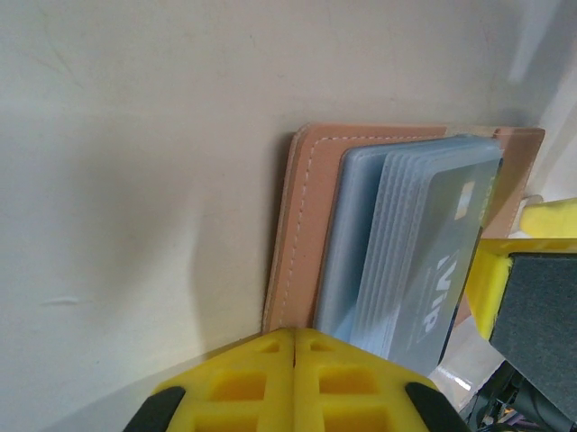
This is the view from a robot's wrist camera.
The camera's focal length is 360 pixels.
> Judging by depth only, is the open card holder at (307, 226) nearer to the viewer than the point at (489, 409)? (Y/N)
Y
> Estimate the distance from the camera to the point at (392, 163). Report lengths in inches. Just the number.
3.0
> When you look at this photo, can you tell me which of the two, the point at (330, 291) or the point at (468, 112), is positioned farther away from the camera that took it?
point at (468, 112)
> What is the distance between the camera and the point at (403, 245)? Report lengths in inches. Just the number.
3.3
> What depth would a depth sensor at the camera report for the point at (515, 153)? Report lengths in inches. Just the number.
5.8
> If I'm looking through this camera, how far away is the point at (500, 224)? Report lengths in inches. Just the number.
6.6
